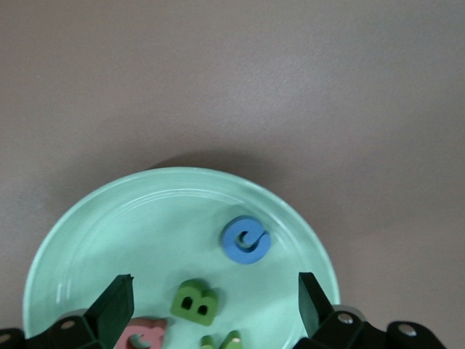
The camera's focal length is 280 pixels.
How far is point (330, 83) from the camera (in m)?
0.183
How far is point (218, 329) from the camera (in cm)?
20.2
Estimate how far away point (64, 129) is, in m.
0.185
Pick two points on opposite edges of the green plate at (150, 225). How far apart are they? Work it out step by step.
Physical size ≈ 17.7 cm
Edges: (35, 258), (328, 258)
Apparent size = 328 − 35 = 293 px
